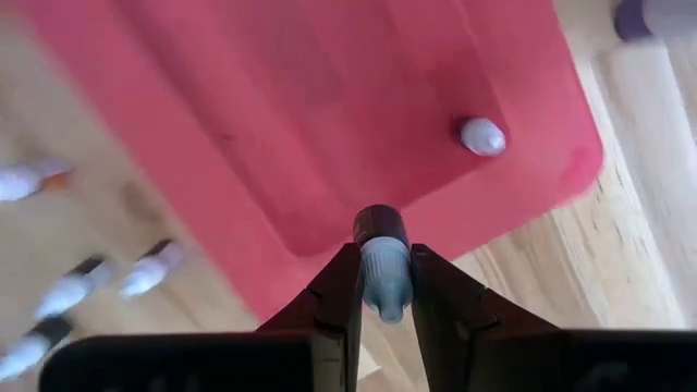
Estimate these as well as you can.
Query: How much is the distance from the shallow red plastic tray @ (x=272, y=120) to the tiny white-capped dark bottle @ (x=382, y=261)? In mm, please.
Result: Best guess: 144 millimeters.
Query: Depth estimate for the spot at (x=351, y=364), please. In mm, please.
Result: That's 72 millimeters.
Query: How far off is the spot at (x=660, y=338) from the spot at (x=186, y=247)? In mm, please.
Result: They're about 246 millimeters apart.
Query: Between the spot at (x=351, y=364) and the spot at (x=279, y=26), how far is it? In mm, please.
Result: Close to 185 millimeters.
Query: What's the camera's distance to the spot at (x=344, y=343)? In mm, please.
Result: Looks like 61 millimeters.
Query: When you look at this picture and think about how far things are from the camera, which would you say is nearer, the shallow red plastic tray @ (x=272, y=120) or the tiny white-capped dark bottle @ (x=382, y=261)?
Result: It's the tiny white-capped dark bottle.
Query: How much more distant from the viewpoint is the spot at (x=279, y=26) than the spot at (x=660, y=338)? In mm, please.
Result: By about 162 millimeters.
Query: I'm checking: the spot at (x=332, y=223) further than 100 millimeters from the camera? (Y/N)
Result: Y.
